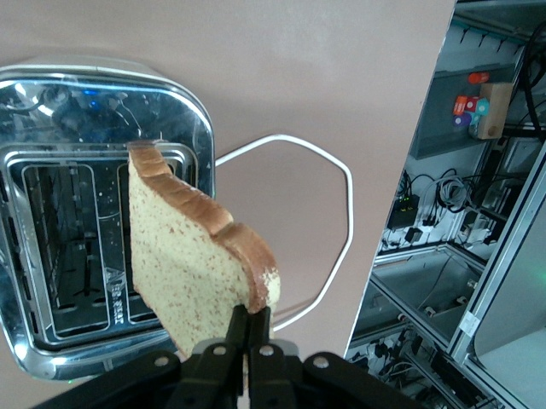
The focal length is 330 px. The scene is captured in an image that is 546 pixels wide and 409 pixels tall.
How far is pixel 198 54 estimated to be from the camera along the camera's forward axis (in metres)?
0.38

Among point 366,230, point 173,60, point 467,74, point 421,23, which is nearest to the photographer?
point 173,60

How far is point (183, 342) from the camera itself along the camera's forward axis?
201 mm

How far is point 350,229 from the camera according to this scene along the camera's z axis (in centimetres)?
60.6

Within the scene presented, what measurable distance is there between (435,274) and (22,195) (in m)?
2.51

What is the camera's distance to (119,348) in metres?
0.28

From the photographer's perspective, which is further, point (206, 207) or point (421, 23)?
point (421, 23)

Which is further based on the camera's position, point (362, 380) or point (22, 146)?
point (22, 146)

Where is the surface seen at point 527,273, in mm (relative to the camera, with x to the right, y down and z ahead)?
(840, 224, 1088)

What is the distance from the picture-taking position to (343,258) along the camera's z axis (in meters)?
0.64

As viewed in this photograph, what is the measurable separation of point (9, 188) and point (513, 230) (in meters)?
1.19

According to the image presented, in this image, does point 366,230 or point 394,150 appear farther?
point 366,230

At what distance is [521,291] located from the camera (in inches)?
44.76

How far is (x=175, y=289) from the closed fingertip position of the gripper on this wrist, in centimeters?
5.6

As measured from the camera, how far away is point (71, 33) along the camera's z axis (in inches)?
12.50

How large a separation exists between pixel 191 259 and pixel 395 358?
2575mm

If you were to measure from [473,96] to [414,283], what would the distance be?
4.056ft

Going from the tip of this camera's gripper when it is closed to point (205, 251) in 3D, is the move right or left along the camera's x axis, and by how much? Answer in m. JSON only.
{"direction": "left", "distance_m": 0.023}

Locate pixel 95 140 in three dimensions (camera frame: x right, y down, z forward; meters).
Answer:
(-0.112, -0.041, 0.204)

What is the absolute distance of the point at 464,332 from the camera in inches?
45.82

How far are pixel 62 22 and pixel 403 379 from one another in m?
2.98

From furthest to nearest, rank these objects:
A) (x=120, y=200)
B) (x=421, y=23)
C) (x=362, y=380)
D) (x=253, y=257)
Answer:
(x=421, y=23)
(x=120, y=200)
(x=253, y=257)
(x=362, y=380)

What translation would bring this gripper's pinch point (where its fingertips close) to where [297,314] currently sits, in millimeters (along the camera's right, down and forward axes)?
(54, 153, 479)

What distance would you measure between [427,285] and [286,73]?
2.30 metres

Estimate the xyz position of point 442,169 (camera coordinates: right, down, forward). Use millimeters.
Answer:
(875, -189, 1721)

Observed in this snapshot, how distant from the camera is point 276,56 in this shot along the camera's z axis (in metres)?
0.42

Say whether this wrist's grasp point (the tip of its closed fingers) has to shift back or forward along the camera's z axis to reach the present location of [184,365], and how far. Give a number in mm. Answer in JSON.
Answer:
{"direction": "back", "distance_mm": 50}
